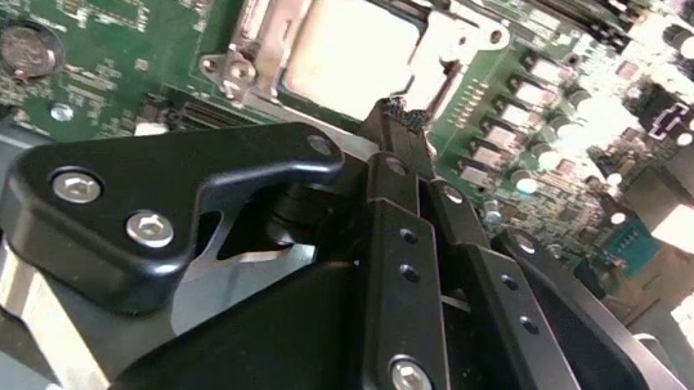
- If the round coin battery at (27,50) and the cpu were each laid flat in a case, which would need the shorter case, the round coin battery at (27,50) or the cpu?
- The round coin battery
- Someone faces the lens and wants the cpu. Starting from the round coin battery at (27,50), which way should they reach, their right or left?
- Left
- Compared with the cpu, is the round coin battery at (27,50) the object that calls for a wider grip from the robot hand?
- No
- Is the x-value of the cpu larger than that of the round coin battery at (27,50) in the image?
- Yes
